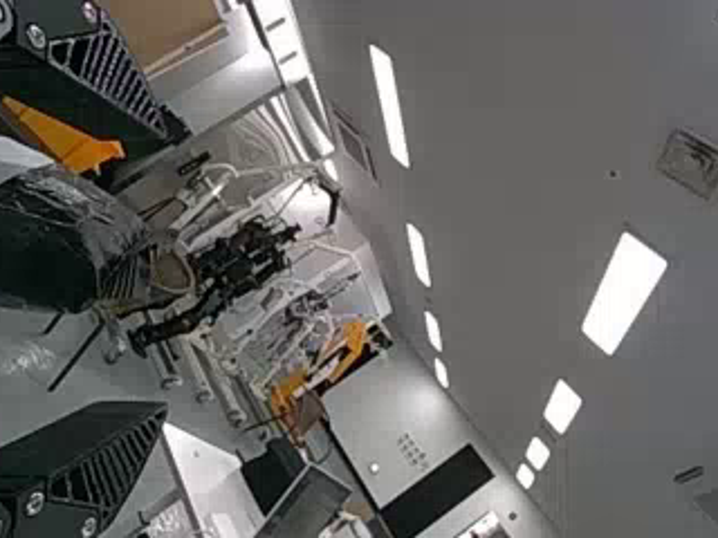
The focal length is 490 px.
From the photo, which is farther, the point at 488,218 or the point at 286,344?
the point at 286,344

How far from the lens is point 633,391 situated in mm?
3554

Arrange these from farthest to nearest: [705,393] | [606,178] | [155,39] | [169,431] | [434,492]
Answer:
[434,492], [155,39], [705,393], [606,178], [169,431]

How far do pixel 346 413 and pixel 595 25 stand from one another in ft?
22.01

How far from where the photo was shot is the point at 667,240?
7.966ft

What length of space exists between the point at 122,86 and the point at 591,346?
4062 mm

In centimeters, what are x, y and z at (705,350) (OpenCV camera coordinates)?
(185.5, 43.9, 265.8)

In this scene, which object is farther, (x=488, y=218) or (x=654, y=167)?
(x=488, y=218)

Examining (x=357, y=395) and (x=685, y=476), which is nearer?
(x=685, y=476)

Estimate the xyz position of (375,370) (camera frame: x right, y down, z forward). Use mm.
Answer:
(268, 1665, 7973)

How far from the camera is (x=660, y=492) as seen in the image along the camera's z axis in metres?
4.11

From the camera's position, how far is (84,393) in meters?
2.32

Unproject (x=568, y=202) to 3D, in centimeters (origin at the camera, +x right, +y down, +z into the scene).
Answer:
(124.4, -39.4, 292.9)

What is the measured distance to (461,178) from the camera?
3.97 metres

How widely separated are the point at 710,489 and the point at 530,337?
1.69 meters

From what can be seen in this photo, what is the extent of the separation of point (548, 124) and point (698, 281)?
1.09m

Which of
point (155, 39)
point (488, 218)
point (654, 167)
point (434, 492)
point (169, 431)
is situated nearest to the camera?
point (169, 431)

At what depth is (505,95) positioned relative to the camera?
9.357ft

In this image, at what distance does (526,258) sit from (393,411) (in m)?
4.76

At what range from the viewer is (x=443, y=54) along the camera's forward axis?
10.402 feet

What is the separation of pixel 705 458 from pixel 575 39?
2817mm

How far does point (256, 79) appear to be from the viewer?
16.528 feet

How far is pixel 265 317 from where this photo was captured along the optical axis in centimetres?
537.0
